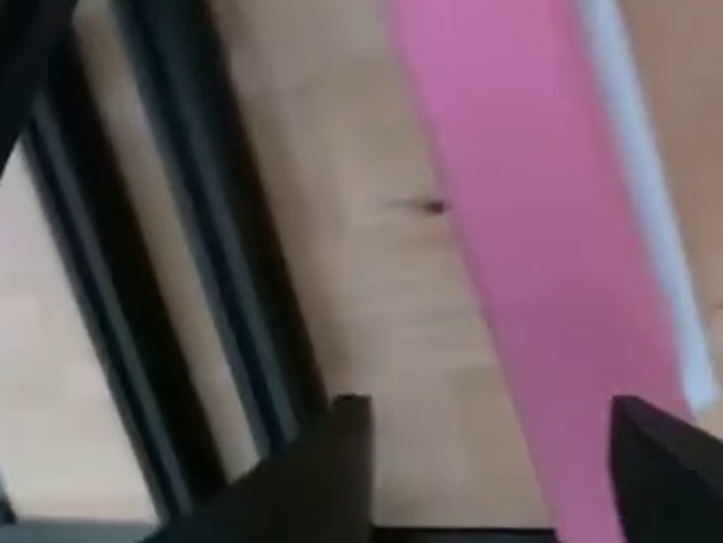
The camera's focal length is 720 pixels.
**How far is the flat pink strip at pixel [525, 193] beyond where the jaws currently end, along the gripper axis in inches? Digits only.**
1

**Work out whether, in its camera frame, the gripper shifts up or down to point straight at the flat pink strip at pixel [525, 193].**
up

